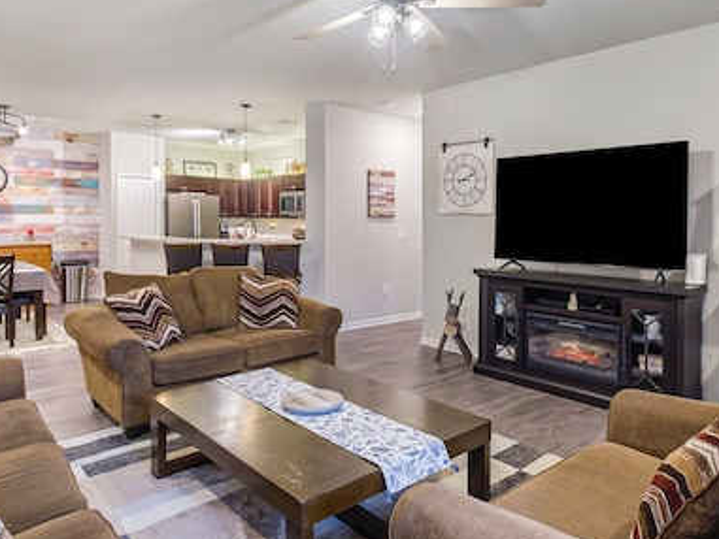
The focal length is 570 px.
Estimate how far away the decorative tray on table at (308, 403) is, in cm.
247.7
